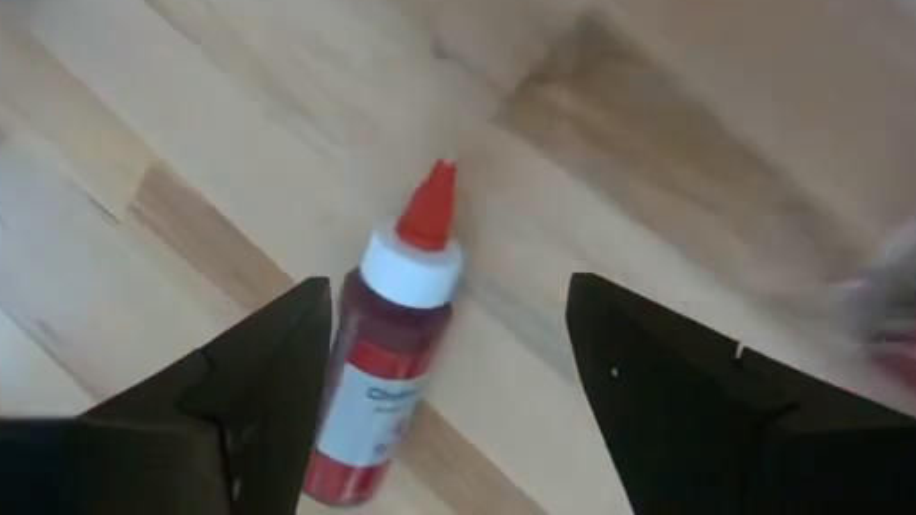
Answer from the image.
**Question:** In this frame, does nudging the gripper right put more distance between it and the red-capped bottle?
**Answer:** yep

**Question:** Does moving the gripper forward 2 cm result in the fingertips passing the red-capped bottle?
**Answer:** nope

